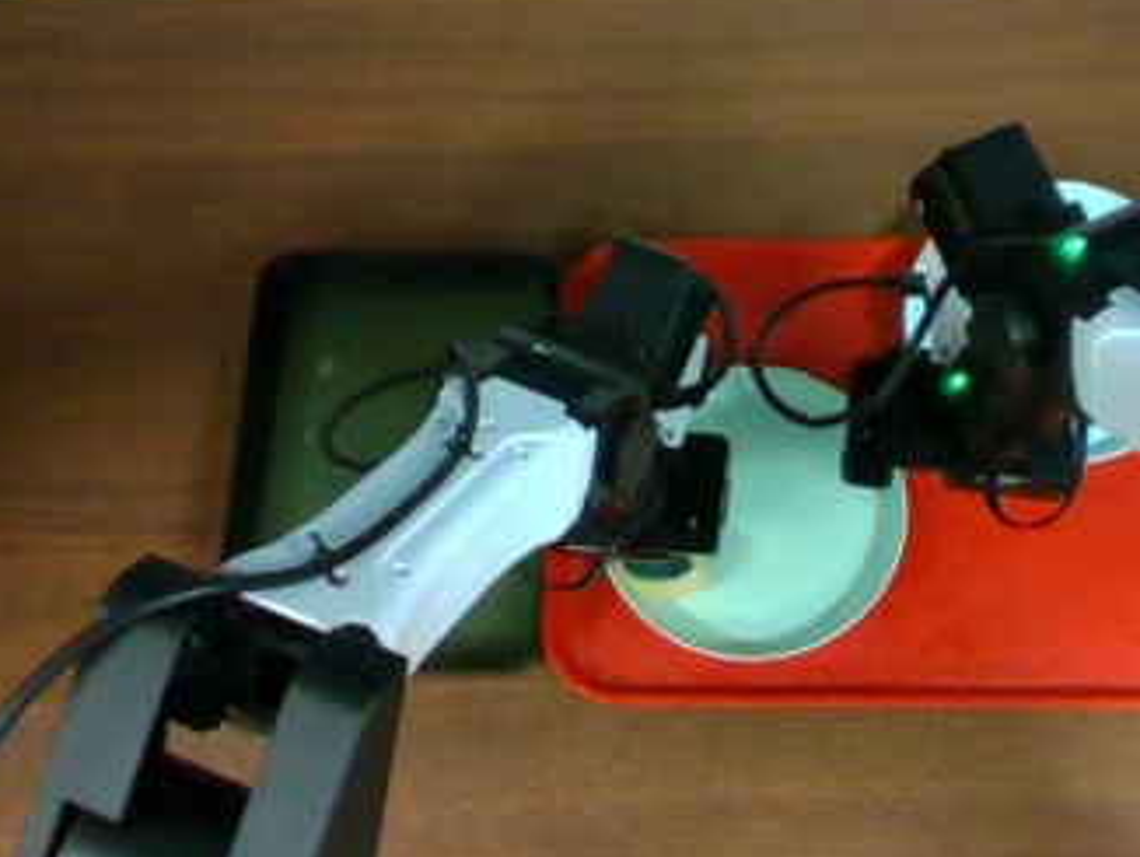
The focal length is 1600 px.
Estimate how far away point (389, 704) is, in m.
0.47
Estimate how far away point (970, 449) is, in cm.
77.9
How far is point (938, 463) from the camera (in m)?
0.78
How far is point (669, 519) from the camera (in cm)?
82.5
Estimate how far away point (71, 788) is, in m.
0.48
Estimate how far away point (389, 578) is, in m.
0.52
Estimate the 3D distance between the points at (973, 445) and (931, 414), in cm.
3.0
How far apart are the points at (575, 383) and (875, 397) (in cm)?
20.9
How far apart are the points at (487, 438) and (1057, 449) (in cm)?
32.7
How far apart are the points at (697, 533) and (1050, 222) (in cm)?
24.6
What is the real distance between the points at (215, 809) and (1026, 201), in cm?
41.7
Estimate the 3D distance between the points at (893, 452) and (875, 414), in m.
0.03
